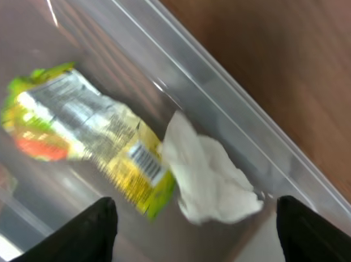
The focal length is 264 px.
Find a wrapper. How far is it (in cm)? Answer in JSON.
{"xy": [82, 136], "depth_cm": 17.6}
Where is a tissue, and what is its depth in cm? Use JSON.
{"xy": [207, 182], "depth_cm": 21.0}
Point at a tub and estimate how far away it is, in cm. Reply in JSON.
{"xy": [244, 124], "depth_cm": 17.4}
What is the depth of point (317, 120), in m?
0.283
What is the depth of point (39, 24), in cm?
21.3
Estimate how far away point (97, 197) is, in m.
0.216
